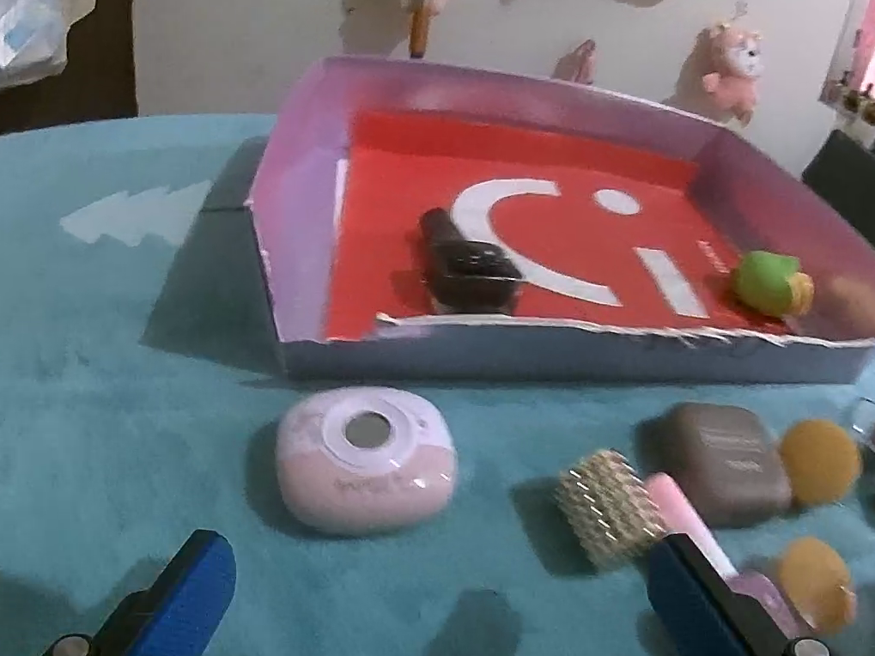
Question: Which is farther out, the green toy @ column 769, row 281 or the grey case @ column 722, row 463?
Answer: It's the green toy.

Question: Is it the pink case @ column 367, row 463 or the black watch @ column 469, row 264 that's farther from the camera?
Answer: The black watch is deeper.

Question: What's the camera depth reading for the bead roll @ column 610, row 517, in mm?
Answer: It's about 141mm away.

Question: Please check if the pink case @ column 367, row 463's width goes beyond 100mm. (Y/N)
Answer: N

